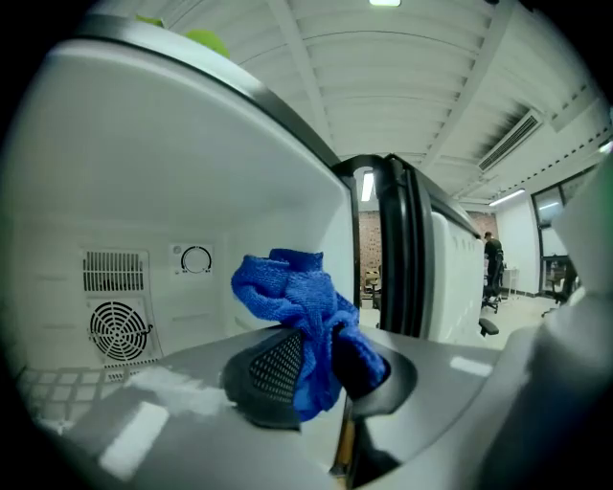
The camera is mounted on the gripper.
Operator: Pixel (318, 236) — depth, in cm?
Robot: 12.1cm
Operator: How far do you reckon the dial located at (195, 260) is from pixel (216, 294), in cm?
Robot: 6.2cm
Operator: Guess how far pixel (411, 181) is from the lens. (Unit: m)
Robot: 0.091m
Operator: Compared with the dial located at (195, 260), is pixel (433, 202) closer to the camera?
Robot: Yes
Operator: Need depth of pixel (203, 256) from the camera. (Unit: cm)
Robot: 19.2cm
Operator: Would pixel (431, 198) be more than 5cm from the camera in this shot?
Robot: Yes
